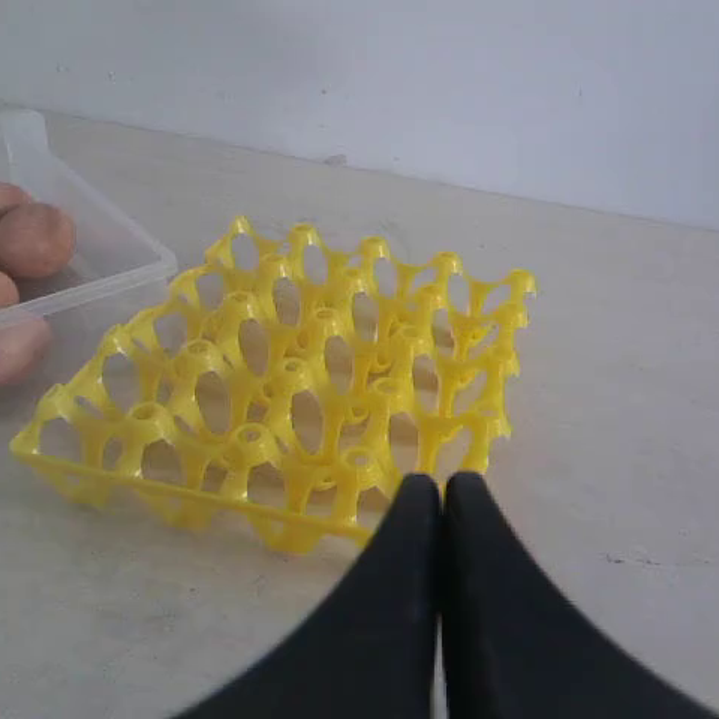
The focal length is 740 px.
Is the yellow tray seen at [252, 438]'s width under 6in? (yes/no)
No
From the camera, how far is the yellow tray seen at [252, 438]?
Roughly 32.7cm.
